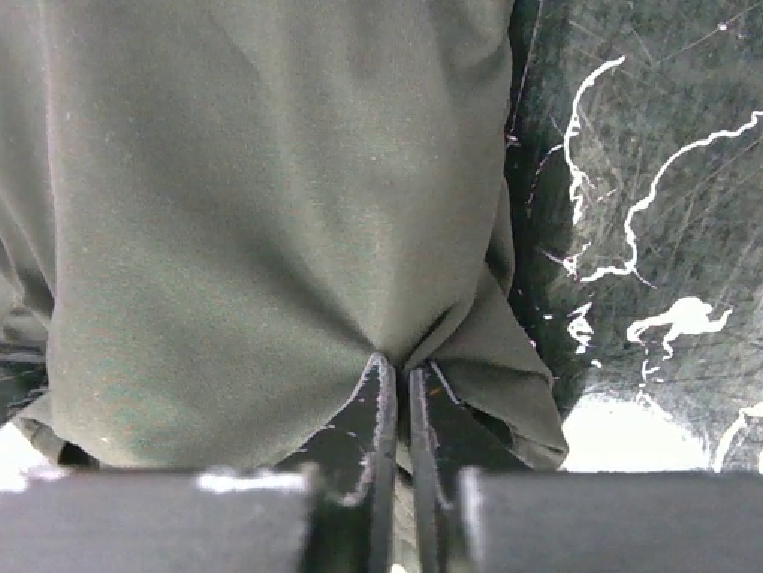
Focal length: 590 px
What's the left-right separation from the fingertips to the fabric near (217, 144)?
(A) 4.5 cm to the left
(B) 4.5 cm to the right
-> A
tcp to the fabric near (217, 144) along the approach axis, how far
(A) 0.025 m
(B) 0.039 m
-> B
